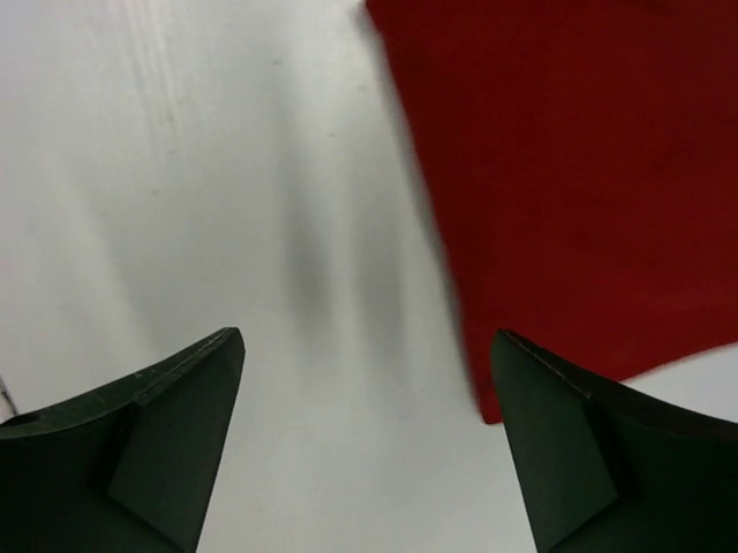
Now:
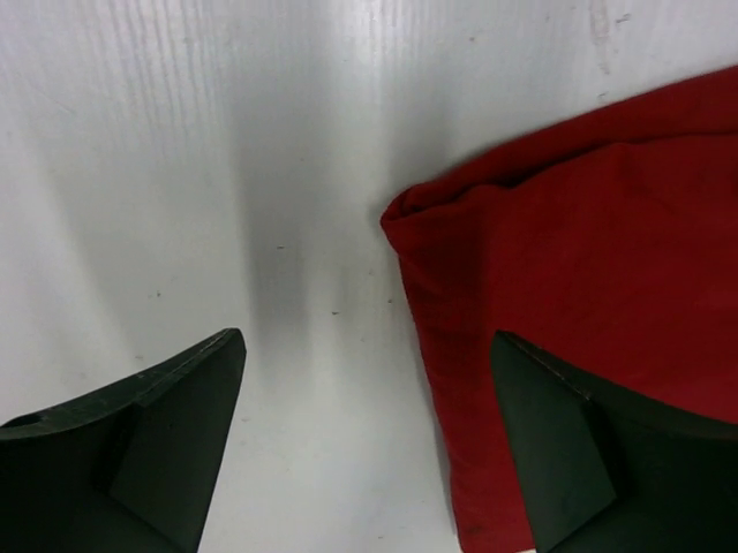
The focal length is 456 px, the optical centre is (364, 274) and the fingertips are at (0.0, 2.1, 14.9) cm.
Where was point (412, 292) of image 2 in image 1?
[401, 76]
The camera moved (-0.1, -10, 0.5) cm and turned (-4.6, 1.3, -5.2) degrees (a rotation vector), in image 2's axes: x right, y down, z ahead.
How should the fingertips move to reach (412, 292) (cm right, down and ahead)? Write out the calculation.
Match in image 1: (401, 76)
Lens distortion: small
Without the rotation = (401, 76) rotated by (4.6, -1.3, 5.2) degrees = (412, 35)
Shift in y = 35 - 292 = -257 px
Pixels from centre = 35 - 274 = -239 px
Depth = (focal length * move down - pixels from centre * move ahead) / shift = (456 * (-10) - (-239) * 0.5) / (-257) = (-4560 - (-119.5)) / (-257) = -4440.5 / (-257) = 17.3 cm
Right of the camera = (x - centre x) * depth / focal length = (412 - 364) * 17.3 / 456 = 1.8 cm
Down from the camera = (y - centre y) * depth / focal length = (292 - 274) * 17.3 / 456 = 0.7 cm
From the fingertips = (right, down, depth) - fingertips = (1.8, 0.7, 17.3) - (0.0, 2.1, 14.9) = (1.8, -1.4, 2.4) cm
Would the fingertips close on that exact spot? no
